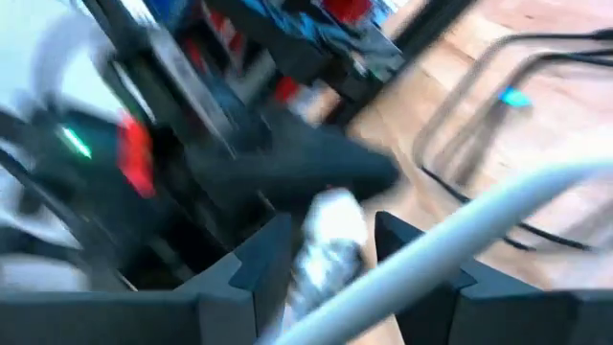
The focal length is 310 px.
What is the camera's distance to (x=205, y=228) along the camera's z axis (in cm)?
15.2

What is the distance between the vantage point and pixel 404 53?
0.458 meters

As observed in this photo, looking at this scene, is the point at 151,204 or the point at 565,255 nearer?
the point at 151,204

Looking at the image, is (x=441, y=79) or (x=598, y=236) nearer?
(x=598, y=236)

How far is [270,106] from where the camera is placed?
0.481 feet

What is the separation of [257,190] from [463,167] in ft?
0.839

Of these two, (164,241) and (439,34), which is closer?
(164,241)

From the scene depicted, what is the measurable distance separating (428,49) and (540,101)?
20.3 cm

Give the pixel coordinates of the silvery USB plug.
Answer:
(321, 254)

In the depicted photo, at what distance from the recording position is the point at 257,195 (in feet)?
0.425

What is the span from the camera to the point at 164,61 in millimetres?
130

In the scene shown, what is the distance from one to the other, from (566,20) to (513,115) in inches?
4.12

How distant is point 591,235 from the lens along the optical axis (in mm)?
209

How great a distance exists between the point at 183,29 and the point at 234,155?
6.5 centimetres

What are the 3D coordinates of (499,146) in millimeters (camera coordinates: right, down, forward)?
(182, -26, 291)

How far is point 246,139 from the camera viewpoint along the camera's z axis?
0.441 ft

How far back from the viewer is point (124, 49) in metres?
0.123

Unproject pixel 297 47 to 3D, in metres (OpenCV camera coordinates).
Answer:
(-0.012, -0.169, 0.417)
